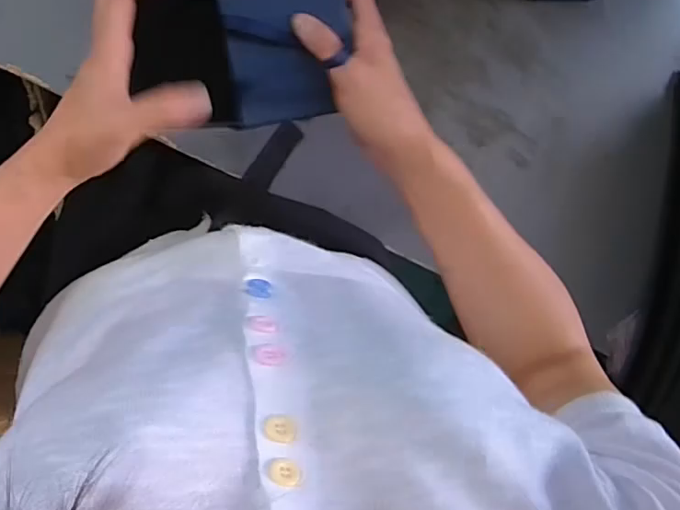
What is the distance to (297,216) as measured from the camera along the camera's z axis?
56.4 centimetres

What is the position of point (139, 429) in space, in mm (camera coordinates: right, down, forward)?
(-69, 66, 195)

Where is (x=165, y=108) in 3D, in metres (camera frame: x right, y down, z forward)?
(-0.093, -0.078, 0.289)

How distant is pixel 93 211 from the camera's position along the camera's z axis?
47.5 centimetres

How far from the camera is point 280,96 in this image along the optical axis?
36.0 cm

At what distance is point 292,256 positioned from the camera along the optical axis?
0.360m

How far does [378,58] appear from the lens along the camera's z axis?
0.361 meters

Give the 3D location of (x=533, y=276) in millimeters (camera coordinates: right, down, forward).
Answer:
(141, 20, 396)

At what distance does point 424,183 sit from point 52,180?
23.8cm

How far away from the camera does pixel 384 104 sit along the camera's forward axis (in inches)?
13.99

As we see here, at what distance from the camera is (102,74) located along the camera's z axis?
29.3 cm

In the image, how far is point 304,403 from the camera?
0.228 metres

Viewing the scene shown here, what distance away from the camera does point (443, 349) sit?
0.246 meters
